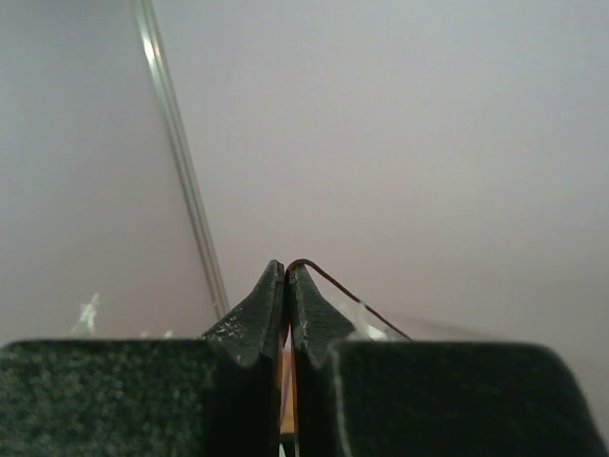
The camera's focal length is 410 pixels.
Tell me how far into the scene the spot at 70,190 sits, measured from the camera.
0.829 m
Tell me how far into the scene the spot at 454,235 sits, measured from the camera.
0.722 m
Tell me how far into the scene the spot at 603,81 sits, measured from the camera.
0.521 m
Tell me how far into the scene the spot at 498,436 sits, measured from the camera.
0.030 m
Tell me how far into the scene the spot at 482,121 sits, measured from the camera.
0.619 m
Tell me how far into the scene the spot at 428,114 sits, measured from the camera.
0.662 m
